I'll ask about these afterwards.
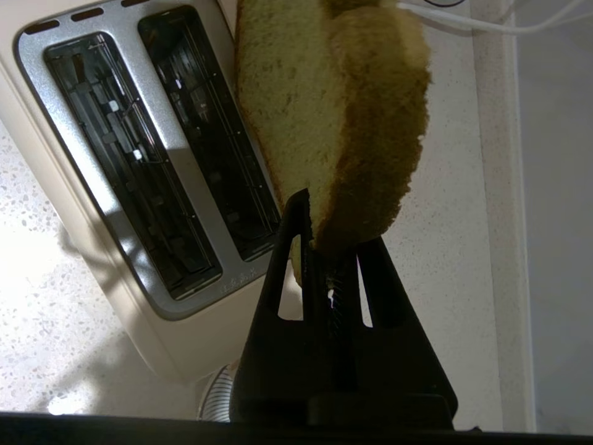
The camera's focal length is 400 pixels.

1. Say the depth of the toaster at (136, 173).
17.8 cm
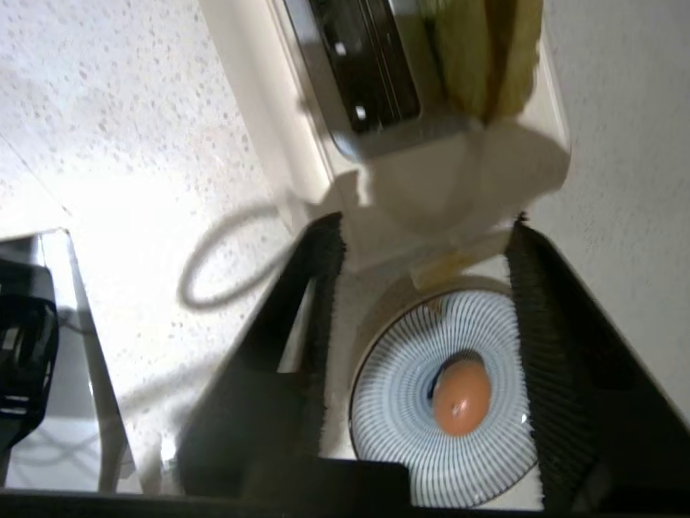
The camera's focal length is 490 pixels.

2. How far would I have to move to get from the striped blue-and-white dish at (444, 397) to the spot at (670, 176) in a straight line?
29.8 cm
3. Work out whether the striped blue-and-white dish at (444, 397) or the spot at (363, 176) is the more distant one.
the striped blue-and-white dish at (444, 397)
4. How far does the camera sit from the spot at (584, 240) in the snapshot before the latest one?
47.9 cm
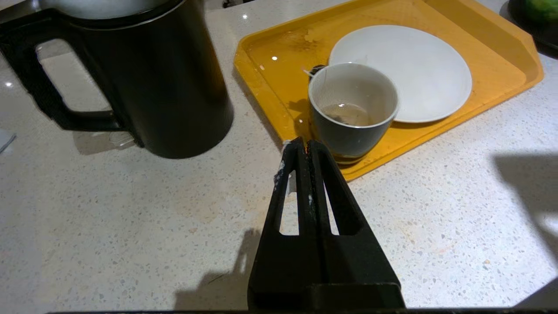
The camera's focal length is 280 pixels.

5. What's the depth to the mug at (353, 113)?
34.6 cm
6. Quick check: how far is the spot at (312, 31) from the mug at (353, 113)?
22.5 cm
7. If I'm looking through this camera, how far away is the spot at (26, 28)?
22.6 cm
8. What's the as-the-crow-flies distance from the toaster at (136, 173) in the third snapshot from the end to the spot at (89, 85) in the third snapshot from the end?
4.1 cm
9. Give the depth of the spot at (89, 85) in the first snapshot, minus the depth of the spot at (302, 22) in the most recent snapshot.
-32.9 cm
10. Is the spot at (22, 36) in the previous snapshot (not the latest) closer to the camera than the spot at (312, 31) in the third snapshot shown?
yes
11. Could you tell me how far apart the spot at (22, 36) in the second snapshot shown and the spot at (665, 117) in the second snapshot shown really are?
49.7 cm
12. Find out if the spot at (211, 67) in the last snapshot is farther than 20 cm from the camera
yes
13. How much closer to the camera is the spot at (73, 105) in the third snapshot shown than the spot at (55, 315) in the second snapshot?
54.6 cm
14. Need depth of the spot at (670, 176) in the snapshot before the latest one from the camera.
43.3 cm
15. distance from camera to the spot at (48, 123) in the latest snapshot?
39.9 cm
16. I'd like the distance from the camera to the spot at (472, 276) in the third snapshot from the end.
56.2 cm
